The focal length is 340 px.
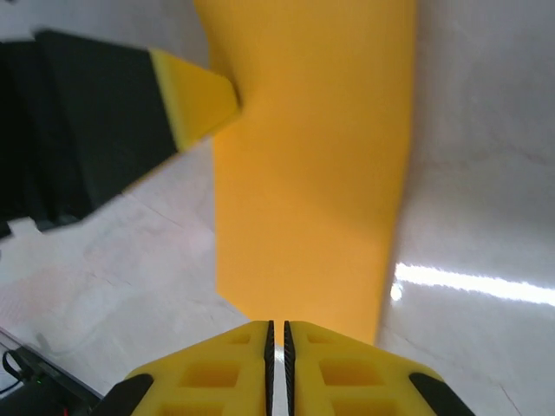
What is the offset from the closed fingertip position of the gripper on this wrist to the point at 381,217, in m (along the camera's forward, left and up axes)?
(0.036, -0.039, 0.032)

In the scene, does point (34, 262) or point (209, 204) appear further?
point (34, 262)

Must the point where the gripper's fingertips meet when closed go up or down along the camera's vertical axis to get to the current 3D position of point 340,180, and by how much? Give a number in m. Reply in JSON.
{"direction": "up", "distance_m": 0.046}

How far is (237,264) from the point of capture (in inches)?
7.08

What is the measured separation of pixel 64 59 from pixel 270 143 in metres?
0.078

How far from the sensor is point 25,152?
0.112 metres

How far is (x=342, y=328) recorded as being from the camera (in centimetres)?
15.4

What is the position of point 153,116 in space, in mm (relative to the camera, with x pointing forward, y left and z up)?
(115, 41, 32)

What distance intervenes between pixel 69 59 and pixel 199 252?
0.116 metres

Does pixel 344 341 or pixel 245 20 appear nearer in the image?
pixel 344 341

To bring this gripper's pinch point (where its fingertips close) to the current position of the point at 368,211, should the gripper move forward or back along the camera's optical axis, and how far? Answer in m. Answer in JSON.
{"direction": "forward", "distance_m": 0.038}

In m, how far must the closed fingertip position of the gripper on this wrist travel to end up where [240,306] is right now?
0.100

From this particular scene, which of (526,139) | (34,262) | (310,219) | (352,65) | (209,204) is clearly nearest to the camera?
(526,139)

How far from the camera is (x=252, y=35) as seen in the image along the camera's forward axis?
13.5cm

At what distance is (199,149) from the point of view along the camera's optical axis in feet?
0.558

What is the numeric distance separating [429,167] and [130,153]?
0.101m

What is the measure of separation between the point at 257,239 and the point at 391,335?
73 mm

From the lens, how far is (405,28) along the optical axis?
106 mm

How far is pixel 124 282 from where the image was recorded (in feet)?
0.835

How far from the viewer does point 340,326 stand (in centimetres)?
15.4

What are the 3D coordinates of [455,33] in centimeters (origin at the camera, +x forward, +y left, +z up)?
(9.9, -5.4, 5.2)

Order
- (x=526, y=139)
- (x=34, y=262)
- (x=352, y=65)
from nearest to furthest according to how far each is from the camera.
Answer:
(x=526, y=139) < (x=352, y=65) < (x=34, y=262)

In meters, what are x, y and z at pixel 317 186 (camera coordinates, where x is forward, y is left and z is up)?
(0.140, -0.018, 0.009)

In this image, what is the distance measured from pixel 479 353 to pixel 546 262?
42mm

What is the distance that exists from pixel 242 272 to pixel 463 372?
10.6 cm

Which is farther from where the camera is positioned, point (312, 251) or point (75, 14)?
point (75, 14)

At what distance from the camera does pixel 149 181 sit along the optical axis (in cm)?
20.1
